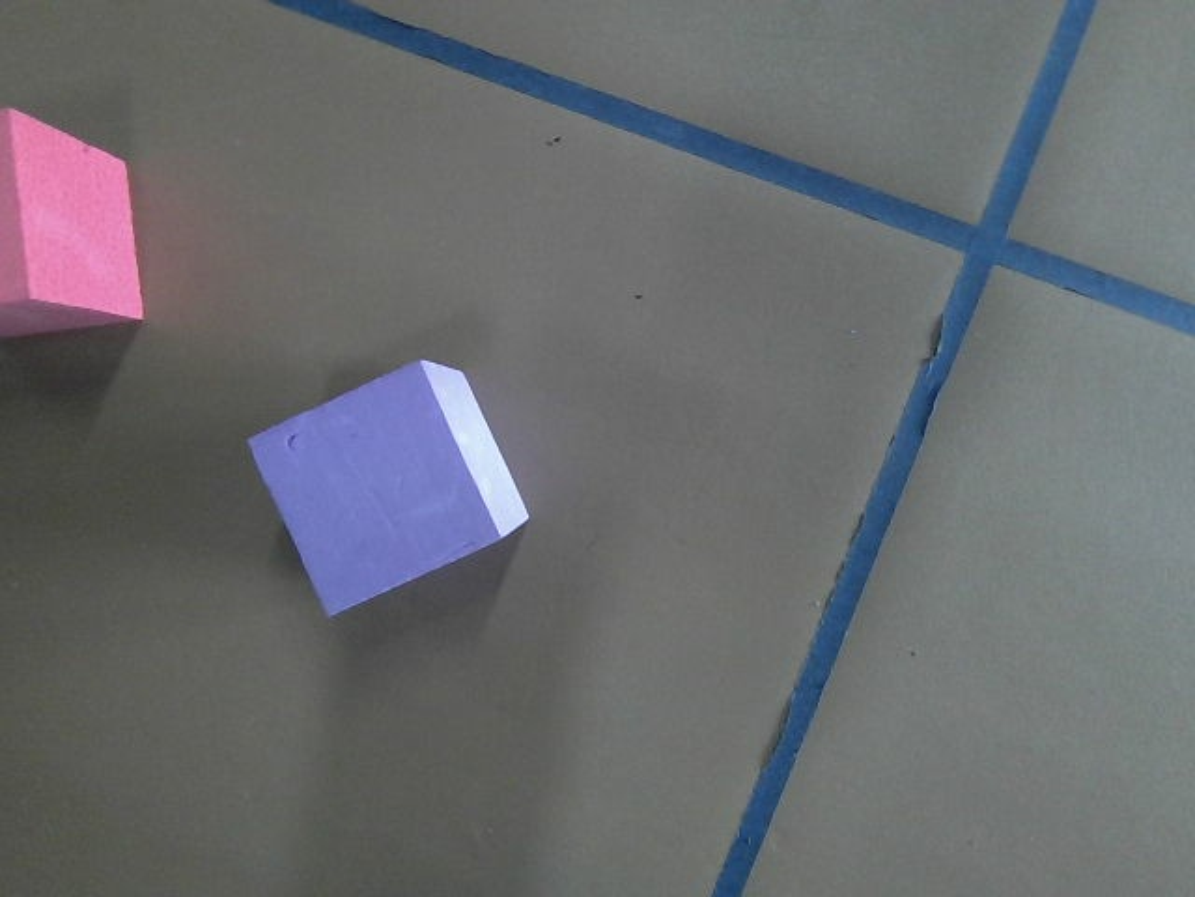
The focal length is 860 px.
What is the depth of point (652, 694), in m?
0.319
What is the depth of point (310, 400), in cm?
32.4
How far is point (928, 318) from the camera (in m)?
0.309
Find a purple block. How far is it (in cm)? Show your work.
Position in the image: (387, 477)
Opposite edges: (288, 528), (492, 434)
Span in pixels = √((492 - 288)² + (528 - 434)²) = 225 px
True span ≈ 7.5 cm
Distance = focal length · true span / span in pixels = 860 · 7.5 / 225 = 28.7 cm
